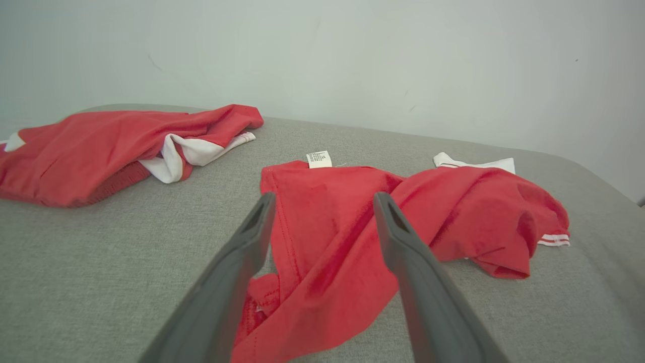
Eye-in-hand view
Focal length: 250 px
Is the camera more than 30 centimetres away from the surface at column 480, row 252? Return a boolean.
false
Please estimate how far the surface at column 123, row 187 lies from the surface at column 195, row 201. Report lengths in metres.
0.069 metres
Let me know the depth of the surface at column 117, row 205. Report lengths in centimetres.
21.4 centimetres
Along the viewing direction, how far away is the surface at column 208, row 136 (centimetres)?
27.7 centimetres
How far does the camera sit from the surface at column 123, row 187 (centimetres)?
22.6 centimetres
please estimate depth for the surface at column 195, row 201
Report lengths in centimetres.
23.1 centimetres
